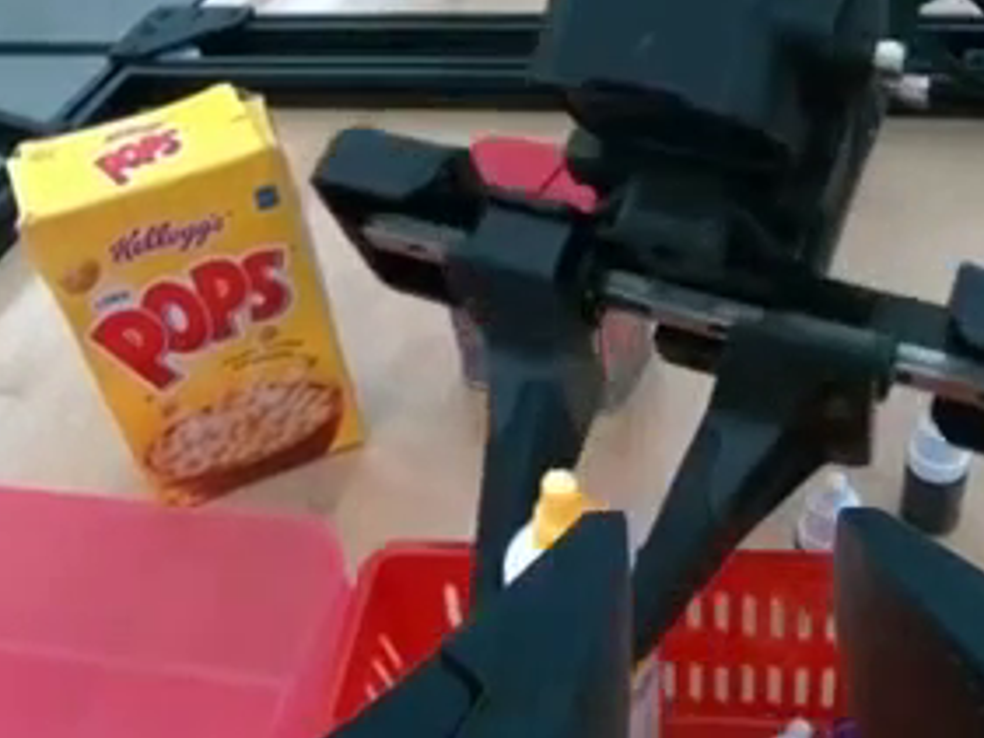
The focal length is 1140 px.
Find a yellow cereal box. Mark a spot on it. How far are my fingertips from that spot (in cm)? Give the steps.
Where the fingertips would meet: pixel (724, 549), depth ≈ 11.0 cm
Yellow cereal box: pixel (162, 229), depth ≈ 31.7 cm
Ahead = object depth − fingertip depth = 31.7 − 11.0 = 20.7 cm
Right of the fingertips ≈ -13.8 cm
Down from the fingertips ≈ -5.3 cm
Distance = √(ahead² + right² + down²) = √(20.7² + (-13.8)² + (-5.3)²) = 25.4 cm
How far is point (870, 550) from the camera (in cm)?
9.6
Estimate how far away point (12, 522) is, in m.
0.303
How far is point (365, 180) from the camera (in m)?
0.263
